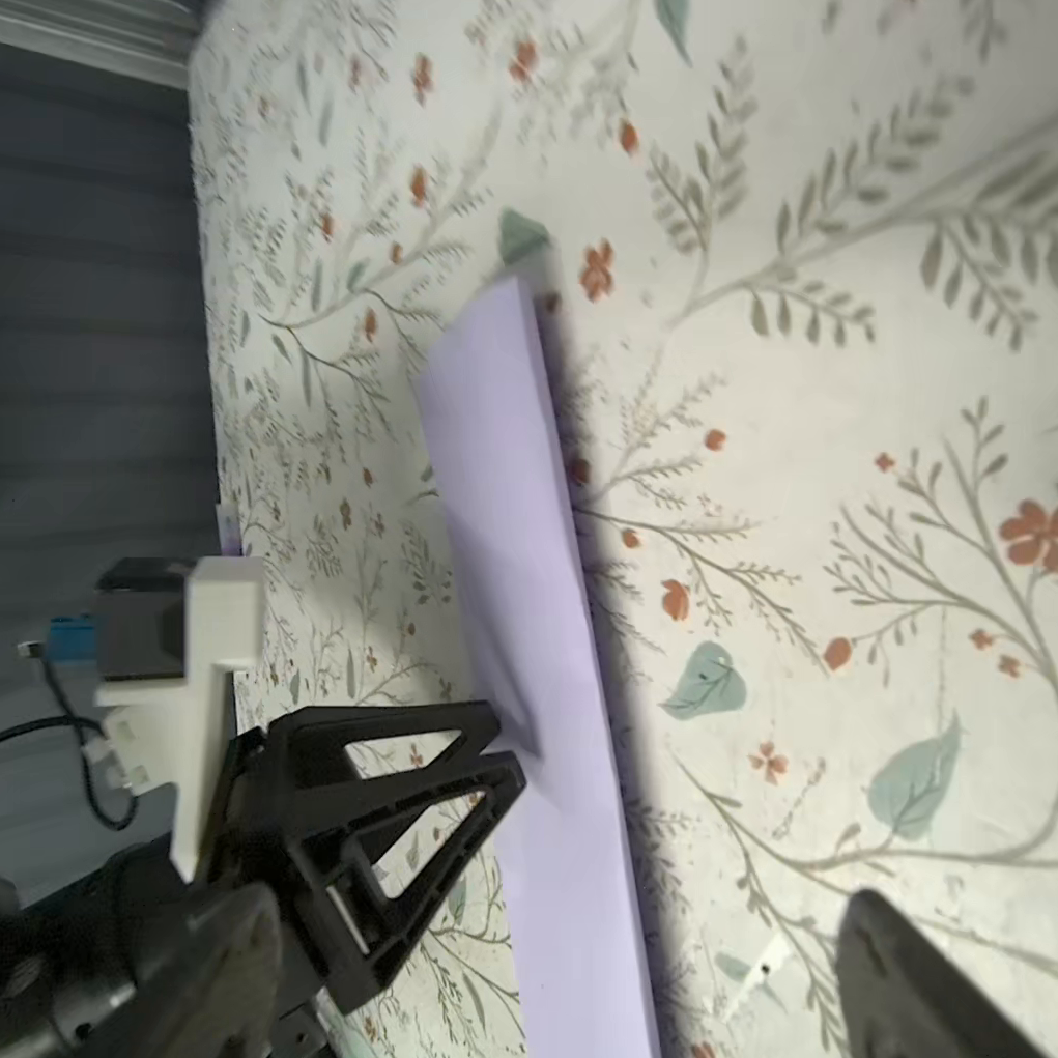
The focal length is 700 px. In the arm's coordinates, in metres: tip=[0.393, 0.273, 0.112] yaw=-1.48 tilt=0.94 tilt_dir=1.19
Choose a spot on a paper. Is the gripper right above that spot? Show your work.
Paper: at (486, 400)
Going straight down, the gripper lands at: (912, 744)
Gap right in the image ≈ -0.167 m
Gap up in the image ≈ 0.082 m
Image right, in the arm's axes = (cos(yaw), sin(yaw)) = (cos(-1.48), sin(-1.48)) = (0.091, -0.996)
Image up, in the arm's axes = (-sin(yaw), cos(yaw)) = (0.996, 0.091)
Move = gap right · image right + gap up · image up = -0.167 · (0.091, -0.996) + 0.082 · (0.996, 0.091) = (0.066, 0.174) m
Goal = tip + move = (0.393, 0.273) + (0.066, 0.174) = (0.459, 0.447) m
Length of the move = √(0.066² + 0.174²) = 0.186 m
Lined up (within 0.02 m)? 0.186 ≥ 0.02, so no
